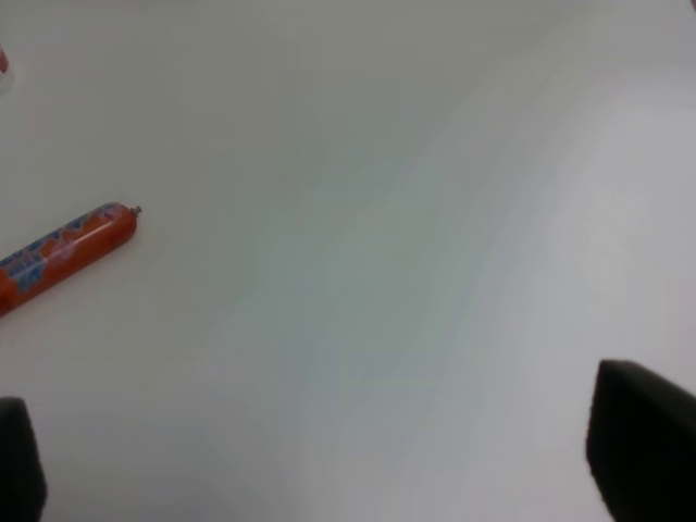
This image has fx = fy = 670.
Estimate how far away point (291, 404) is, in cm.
39.8
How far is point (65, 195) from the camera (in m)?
0.485
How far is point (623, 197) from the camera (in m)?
0.488
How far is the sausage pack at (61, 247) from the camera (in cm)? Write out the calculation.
Actual size ~ 2.9 cm
Edge pixels: (52, 232), (76, 271)
Size in pixels = sqrt((76 - 52)**2 + (271 - 232)**2) = 46 px
Distance = focal length * actual size / size in pixels = 670 * 2.9 / 46 = 42.2 cm
